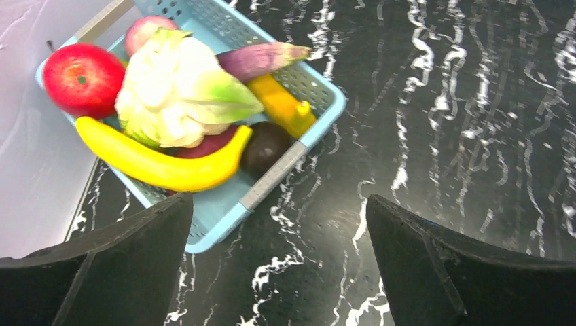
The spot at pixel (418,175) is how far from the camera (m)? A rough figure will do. The camera sees the spot at pixel (418,175) at a depth of 0.34 meters.
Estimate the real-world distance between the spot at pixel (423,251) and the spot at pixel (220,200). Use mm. The 3D distance between the spot at pixel (423,251) and the spot at pixel (220,200) comes to 287 millimeters.
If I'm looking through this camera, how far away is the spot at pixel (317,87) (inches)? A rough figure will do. The camera is separated from the spot at pixel (317,87) by 12 inches.
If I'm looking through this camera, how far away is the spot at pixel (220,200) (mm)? The z-distance from the camera to the spot at pixel (220,200) is 352 millimeters.
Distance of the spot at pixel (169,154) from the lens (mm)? The spot at pixel (169,154) appears at a camera distance of 305 millimeters.
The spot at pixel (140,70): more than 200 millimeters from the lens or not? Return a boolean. True
